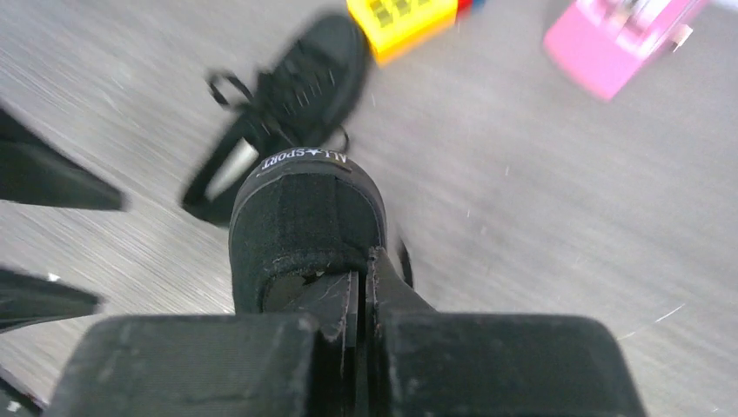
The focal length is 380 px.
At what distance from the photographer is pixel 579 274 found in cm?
34.8

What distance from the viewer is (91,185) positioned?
0.731ft

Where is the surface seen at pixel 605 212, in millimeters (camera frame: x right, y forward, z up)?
(222, 355, -2)

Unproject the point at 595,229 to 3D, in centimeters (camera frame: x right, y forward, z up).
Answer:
(21.2, 35.3, -1.9)

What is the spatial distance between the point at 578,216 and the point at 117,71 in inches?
20.80

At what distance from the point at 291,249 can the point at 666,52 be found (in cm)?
44.5

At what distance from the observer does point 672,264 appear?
34.1 cm

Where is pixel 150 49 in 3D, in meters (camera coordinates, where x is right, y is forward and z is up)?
(-0.259, 0.436, 0.188)

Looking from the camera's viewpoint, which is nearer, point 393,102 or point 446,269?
point 446,269

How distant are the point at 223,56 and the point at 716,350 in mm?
565

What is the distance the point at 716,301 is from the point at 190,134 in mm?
540

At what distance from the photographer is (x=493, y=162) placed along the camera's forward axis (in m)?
0.373

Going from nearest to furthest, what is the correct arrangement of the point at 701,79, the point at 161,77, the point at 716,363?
the point at 716,363, the point at 701,79, the point at 161,77

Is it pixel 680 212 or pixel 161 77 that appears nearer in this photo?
pixel 680 212

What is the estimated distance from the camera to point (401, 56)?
1.320 feet

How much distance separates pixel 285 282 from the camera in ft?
0.382

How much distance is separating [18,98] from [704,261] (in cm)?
75.0

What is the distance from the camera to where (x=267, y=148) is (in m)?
0.343

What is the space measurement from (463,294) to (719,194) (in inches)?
10.05

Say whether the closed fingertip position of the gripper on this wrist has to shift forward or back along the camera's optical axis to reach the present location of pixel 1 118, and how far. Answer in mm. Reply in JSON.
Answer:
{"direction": "forward", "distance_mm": 42}

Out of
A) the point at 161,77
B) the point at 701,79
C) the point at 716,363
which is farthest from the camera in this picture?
the point at 161,77

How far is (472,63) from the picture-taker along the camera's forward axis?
39.3cm

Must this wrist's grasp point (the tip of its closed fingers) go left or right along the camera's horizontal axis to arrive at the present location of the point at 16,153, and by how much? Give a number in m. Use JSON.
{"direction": "left", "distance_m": 0.185}

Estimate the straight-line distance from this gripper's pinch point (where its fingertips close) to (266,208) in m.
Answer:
0.042

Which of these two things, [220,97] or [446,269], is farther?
[220,97]

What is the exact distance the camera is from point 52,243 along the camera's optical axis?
0.406 m

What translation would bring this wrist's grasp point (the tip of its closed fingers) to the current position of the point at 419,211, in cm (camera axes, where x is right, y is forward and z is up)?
(5.0, 22.3, 1.5)
